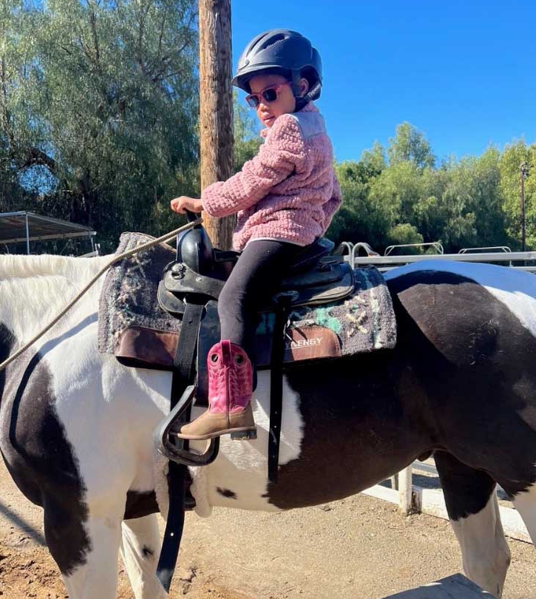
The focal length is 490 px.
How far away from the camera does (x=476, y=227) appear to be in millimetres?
44883

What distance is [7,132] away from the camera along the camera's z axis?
14.9 metres

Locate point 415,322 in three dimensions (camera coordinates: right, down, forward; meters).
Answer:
(0.56, 0.09, 1.88)

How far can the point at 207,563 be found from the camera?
11.0 ft

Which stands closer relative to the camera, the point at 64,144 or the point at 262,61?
the point at 262,61

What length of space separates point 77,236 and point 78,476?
502 inches

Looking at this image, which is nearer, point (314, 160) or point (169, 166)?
point (314, 160)

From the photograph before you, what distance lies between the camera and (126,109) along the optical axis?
634 inches

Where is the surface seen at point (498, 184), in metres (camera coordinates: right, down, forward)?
(21.92, -10.91, 47.11)

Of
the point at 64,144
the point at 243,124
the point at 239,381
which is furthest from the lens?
the point at 243,124

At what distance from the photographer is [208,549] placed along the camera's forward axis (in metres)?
3.54

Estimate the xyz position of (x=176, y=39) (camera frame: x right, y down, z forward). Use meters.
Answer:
(-3.00, -8.50, 16.38)

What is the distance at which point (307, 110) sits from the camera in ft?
6.94

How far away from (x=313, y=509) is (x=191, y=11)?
55.0 feet

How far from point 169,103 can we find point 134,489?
53.7 ft

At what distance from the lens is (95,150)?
52.0 feet

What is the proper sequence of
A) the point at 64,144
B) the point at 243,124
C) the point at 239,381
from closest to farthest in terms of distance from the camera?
the point at 239,381 < the point at 64,144 < the point at 243,124

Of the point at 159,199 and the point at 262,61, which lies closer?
the point at 262,61

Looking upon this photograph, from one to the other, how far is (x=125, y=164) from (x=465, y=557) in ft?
51.5

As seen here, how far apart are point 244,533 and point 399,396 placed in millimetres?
2504

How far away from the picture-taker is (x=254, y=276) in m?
1.86

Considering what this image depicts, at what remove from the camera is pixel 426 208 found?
141ft

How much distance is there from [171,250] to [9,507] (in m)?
3.35
